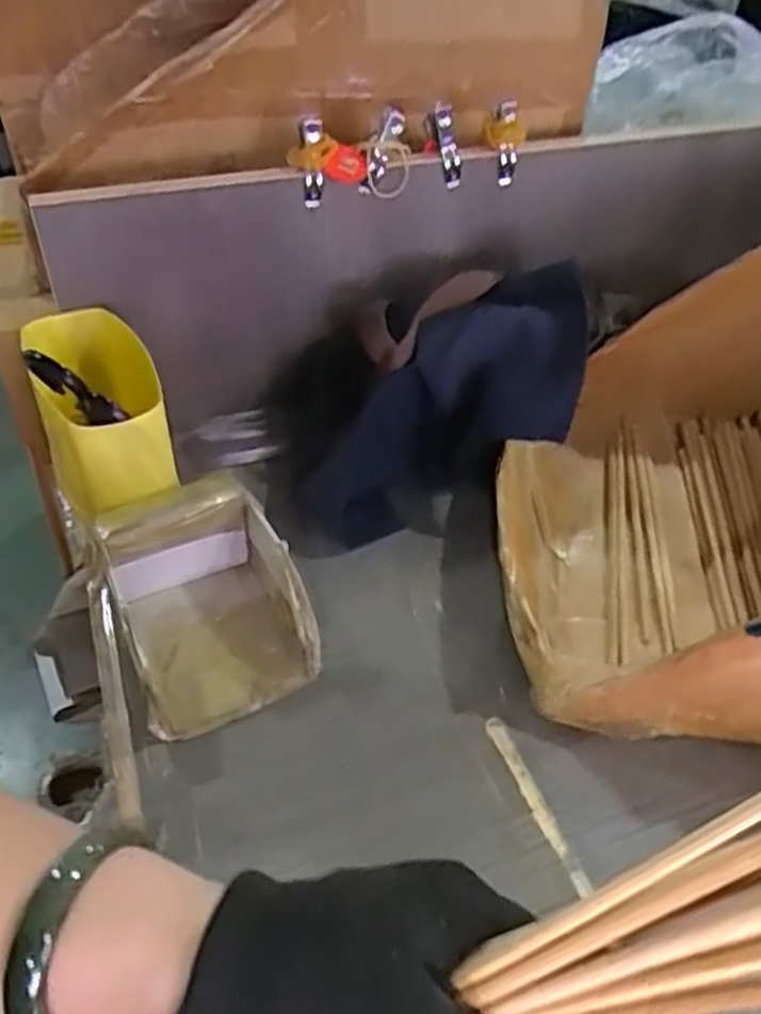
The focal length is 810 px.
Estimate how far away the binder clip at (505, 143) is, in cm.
62.0
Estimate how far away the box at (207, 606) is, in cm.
49.6
